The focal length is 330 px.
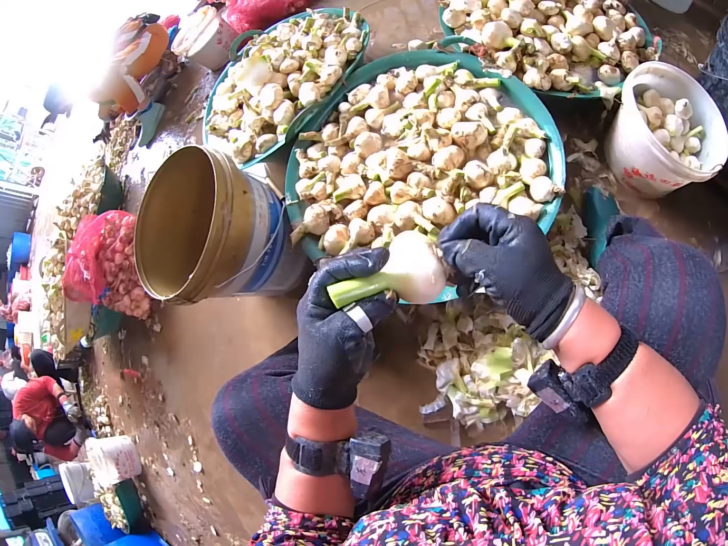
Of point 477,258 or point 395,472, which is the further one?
point 395,472

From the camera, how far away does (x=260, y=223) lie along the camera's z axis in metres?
0.601

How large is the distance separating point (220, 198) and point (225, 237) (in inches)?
2.69

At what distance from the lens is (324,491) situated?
0.255 meters

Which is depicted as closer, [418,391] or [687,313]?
[687,313]

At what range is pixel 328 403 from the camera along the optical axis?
0.878ft

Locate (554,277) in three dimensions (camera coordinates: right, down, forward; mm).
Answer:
(142, 2, 214)

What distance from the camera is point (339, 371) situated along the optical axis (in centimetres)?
26.1

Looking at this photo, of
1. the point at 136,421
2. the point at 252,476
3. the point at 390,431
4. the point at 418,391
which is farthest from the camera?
the point at 136,421

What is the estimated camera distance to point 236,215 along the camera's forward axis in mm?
523

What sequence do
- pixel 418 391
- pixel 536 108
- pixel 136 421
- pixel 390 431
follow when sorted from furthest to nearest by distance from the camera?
pixel 136 421, pixel 418 391, pixel 536 108, pixel 390 431

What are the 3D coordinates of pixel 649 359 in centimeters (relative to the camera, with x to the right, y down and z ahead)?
(21.6, 6.5, 17.0)

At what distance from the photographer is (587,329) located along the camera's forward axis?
194 millimetres

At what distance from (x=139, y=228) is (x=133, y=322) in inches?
30.20

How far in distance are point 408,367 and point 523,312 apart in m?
0.525

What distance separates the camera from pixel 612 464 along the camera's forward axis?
20.8cm

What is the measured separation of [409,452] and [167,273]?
607 millimetres

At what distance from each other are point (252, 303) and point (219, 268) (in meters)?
0.392

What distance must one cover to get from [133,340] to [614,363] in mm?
1523

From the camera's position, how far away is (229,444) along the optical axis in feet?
1.131

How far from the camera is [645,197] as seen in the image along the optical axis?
52.7 centimetres

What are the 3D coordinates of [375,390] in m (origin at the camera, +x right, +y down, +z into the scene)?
(0.023, 0.281, 0.743)

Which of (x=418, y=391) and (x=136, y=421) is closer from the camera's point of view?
(x=418, y=391)
